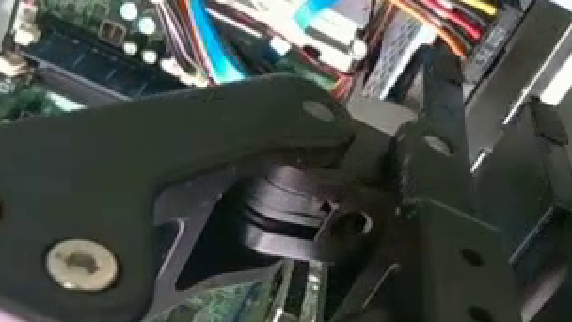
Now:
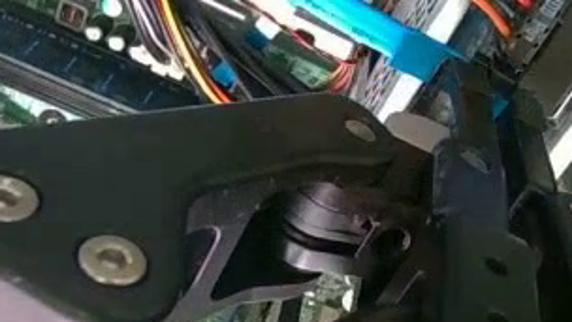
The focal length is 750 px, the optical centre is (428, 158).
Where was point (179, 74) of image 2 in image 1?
[204, 83]
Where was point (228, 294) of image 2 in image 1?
on the gripper
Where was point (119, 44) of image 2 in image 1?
[152, 57]
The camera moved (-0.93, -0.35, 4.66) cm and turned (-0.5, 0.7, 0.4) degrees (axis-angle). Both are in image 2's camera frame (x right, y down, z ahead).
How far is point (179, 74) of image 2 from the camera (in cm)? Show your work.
Match in image 1: (204, 83)
Lens distortion: small
With the camera's turn undone = (204, 83) rotated by (0.5, -0.7, -0.4) degrees = (193, 78)
Parallax in x = 193 - 179 = 14 px
Pixels from centre = 193 - 428 = -235 px
Depth = (focal length × move right - pixels from centre × move ahead) / parallax = (750 × (-0.93) - (-235) × 4.66) / 14 = (-697.5 - (-1095.1)) / 14 = 397.6 / 14 = 28.4 cm
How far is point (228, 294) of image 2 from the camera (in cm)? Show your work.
Match in image 1: it moves with the camera, so can't triangulate
Depth ≈ 9.9 cm
